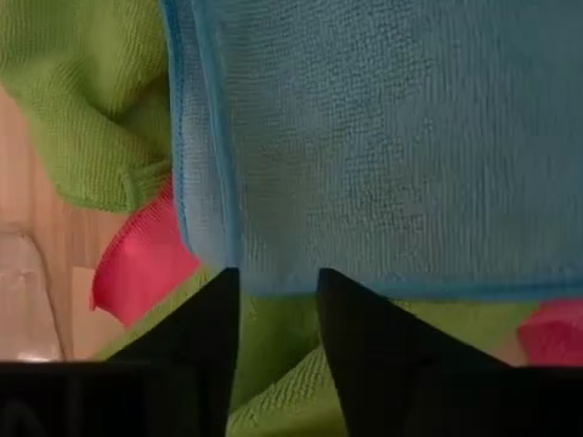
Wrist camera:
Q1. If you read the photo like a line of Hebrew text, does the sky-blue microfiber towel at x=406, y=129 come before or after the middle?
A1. before

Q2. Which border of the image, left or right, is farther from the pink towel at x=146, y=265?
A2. right

